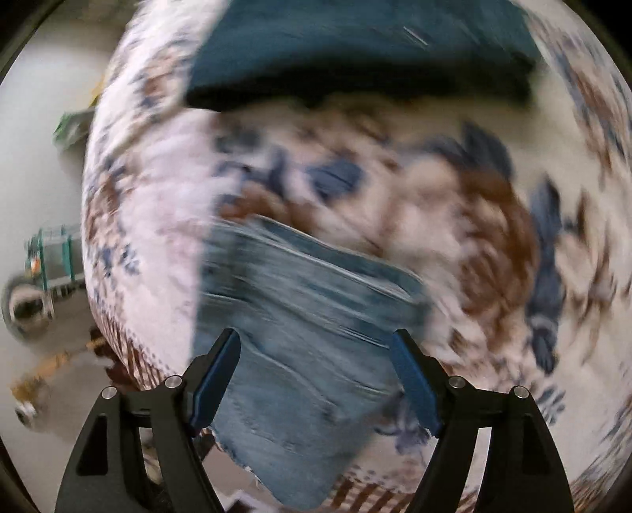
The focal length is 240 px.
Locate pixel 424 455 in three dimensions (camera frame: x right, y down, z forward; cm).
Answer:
(12.9, 22.2, 20.1)

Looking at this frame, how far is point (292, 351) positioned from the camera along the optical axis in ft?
0.784

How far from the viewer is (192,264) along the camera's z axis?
274 millimetres

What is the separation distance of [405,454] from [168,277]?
389 mm

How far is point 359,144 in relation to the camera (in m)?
0.178

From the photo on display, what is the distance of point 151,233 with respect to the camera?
304 mm

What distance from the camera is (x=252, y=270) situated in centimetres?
23.9

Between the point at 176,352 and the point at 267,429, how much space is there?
7.23 inches

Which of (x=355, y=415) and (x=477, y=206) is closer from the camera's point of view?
(x=477, y=206)

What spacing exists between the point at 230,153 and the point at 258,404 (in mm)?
300

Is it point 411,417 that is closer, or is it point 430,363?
point 430,363

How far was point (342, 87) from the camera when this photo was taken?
159 mm

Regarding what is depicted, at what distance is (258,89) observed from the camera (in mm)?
170

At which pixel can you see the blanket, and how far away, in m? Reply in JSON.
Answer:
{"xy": [454, 190], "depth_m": 0.155}

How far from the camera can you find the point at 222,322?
0.269 meters

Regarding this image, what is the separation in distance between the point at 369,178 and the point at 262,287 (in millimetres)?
144

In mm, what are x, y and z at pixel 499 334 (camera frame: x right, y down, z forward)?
(157, 56, 158)

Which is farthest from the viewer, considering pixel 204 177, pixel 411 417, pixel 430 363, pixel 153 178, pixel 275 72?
pixel 153 178
